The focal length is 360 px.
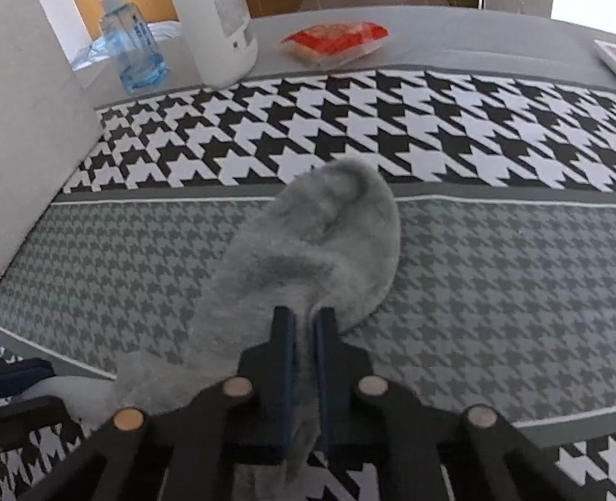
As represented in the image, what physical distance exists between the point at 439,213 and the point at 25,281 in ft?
0.823

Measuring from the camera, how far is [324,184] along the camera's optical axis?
0.146 meters

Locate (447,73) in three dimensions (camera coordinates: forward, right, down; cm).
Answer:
(22.5, 10.4, -12.9)

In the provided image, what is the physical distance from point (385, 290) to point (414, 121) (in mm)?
117

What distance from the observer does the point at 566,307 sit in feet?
0.391

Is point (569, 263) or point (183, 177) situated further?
point (183, 177)

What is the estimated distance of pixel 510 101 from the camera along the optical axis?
198 millimetres

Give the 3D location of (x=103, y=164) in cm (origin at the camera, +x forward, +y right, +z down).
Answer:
(23.2, -15.5, -6.3)

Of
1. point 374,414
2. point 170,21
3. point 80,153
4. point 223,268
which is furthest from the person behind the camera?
point 170,21

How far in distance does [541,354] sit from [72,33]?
5.709 feet

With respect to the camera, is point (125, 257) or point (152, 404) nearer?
point (152, 404)

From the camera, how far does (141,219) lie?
189 mm

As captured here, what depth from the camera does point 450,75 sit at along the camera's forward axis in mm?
222

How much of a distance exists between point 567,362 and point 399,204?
105 millimetres

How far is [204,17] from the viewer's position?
0.208 m

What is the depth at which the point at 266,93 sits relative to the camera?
24.2cm

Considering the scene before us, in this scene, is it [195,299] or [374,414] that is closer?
[374,414]

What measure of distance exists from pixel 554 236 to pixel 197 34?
26.5 cm

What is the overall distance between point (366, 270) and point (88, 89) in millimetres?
406

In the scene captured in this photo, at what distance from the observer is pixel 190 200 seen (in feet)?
0.628

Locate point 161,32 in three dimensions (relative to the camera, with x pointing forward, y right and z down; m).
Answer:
(1.053, -0.542, -0.794)

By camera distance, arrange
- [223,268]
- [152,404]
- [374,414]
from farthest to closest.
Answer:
[223,268] > [152,404] > [374,414]

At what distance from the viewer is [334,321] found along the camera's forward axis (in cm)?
11.1
